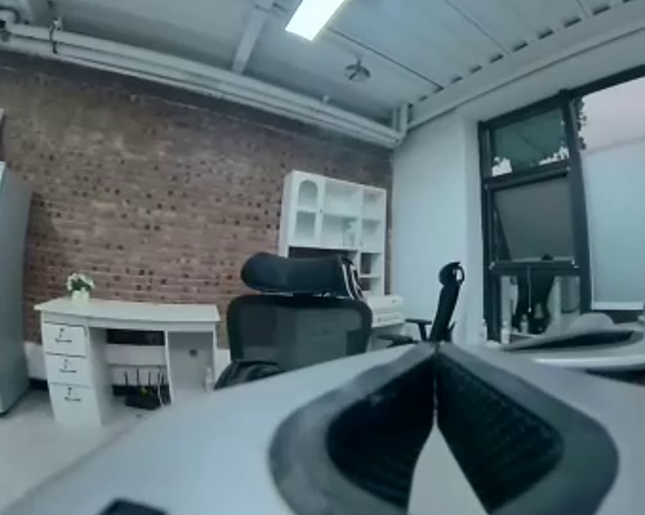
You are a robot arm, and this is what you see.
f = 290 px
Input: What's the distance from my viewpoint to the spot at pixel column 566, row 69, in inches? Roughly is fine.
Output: 49 inches
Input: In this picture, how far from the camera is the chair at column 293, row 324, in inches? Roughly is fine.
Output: 42 inches
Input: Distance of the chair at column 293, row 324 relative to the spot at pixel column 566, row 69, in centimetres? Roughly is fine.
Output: 235 centimetres
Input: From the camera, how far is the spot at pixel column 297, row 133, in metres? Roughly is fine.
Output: 2.71 metres
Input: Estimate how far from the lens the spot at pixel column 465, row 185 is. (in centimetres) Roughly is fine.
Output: 217 centimetres
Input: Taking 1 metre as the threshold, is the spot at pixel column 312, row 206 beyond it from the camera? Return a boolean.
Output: True
